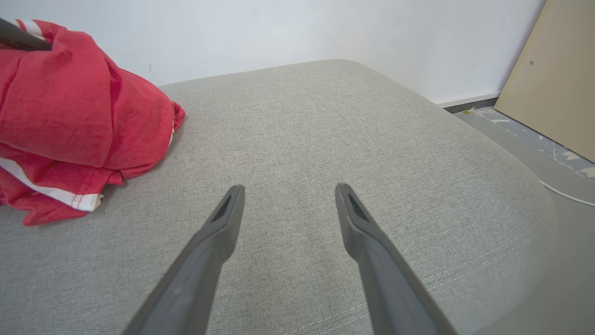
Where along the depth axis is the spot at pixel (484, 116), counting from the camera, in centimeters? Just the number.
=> 91.9
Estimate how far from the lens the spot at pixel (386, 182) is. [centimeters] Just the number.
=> 22.3
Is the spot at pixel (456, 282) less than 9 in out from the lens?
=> yep
